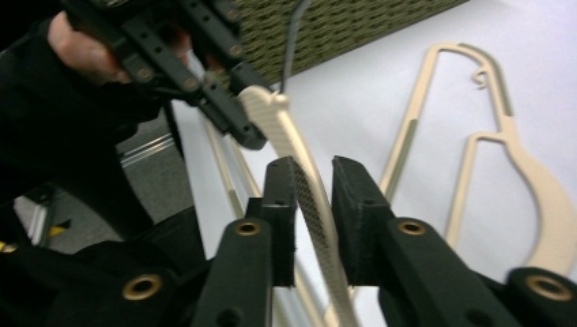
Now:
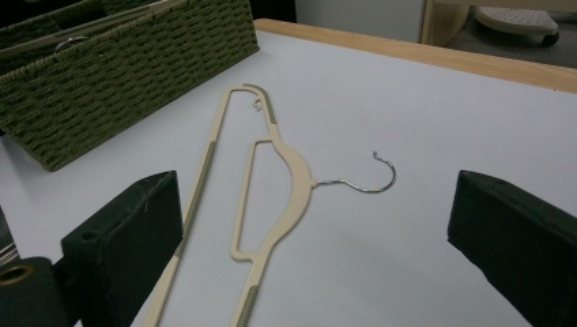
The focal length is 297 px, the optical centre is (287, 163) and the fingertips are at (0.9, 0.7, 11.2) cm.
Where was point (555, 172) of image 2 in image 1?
out of view
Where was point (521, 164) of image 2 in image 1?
out of view
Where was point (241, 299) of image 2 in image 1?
out of view
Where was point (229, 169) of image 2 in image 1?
[434, 165]
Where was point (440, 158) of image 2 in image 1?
out of view
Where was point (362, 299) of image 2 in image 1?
out of view
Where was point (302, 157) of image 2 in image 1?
[558, 182]
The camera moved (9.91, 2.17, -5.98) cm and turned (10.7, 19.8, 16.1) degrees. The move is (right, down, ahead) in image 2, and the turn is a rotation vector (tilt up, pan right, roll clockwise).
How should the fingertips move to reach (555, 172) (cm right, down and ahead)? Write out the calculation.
Same point in image 1: out of view, so can't triangulate
Depth ≈ 25.3 cm
Right of the camera ≈ 23.1 cm
Down from the camera ≈ 0.8 cm
Offset = (right, down, depth) - fingertips = (23.1, 0.8, 25.3) - (0.9, 0.7, 11.2) = (22.2, 0.1, 14.1) cm
Between the fingers? no
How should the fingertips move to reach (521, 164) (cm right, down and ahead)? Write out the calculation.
Same point in image 1: out of view, so can't triangulate
Depth ≈ 26.5 cm
Right of the camera ≈ 21.1 cm
Down from the camera ≈ 0.1 cm
Offset = (right, down, depth) - fingertips = (21.1, 0.1, 26.5) - (0.9, 0.7, 11.2) = (20.2, -0.6, 15.3) cm
Between the fingers? no
